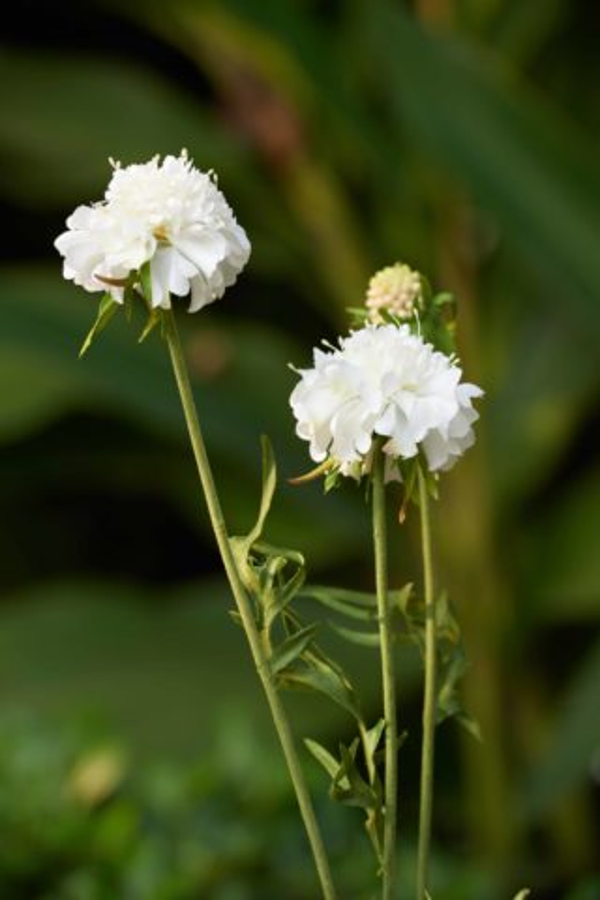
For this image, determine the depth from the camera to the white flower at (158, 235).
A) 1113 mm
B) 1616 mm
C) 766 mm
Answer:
C
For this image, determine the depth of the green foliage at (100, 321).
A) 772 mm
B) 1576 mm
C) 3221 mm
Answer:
A
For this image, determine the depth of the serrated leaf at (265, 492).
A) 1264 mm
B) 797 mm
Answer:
B
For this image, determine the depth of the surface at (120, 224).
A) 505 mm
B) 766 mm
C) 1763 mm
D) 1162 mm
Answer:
B
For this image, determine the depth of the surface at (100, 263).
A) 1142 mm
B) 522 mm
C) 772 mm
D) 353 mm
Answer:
C
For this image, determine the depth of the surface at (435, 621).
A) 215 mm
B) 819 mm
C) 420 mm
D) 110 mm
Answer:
B
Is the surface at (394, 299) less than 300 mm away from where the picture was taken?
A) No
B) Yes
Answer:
A
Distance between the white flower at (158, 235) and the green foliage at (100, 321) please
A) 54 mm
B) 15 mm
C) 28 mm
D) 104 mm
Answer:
C
